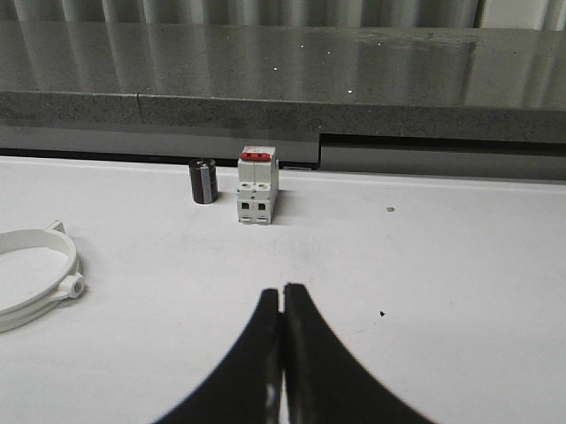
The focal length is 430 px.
The depth of point (442,135) is five hundred twenty-one millimetres.
Looking at point (275,406) and point (190,104), the camera sits closer to point (275,406).
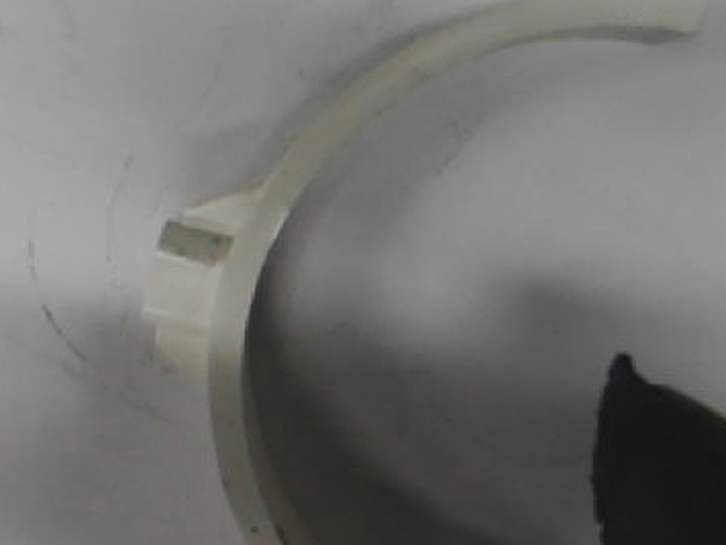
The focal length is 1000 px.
The depth of point (268,98) is one hundred seventy-three millimetres.
